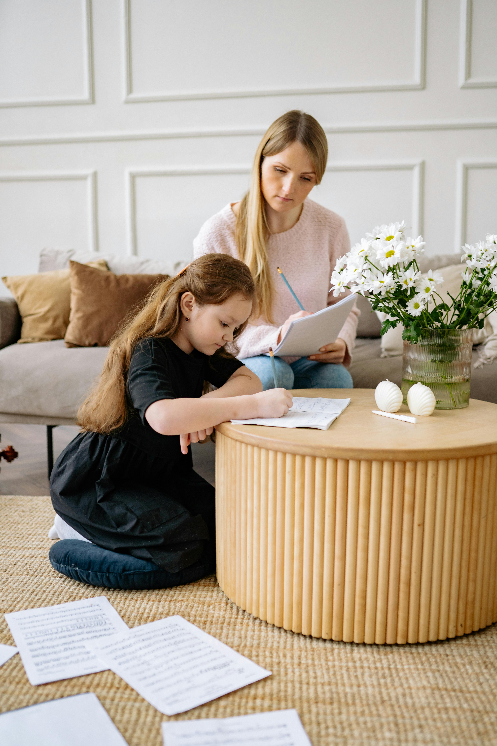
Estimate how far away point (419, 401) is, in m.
1.188
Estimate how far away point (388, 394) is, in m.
1.222
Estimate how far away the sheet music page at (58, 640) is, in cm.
107.7
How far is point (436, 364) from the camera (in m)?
1.266
